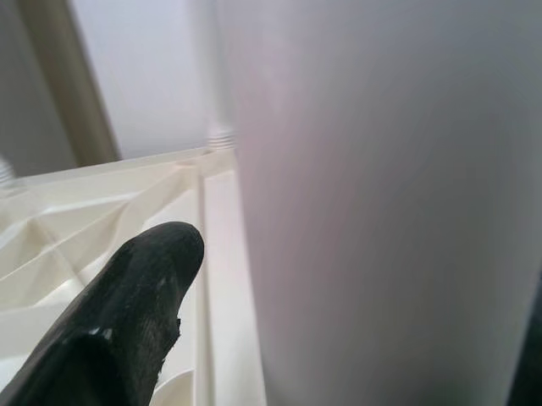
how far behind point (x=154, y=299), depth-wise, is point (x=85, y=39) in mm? 382 mm, approximately.
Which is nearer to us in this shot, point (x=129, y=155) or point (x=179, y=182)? Point (x=179, y=182) is nearer the lens.
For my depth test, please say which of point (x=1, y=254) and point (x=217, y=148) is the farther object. Point (x=217, y=148) is the farther one.
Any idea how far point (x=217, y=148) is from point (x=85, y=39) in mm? approx 222 mm
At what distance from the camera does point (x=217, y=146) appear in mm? 469 mm from the camera.
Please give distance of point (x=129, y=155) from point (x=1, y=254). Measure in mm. My estimate is 221 mm.
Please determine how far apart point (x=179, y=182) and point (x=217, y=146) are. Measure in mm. 91 mm or so.
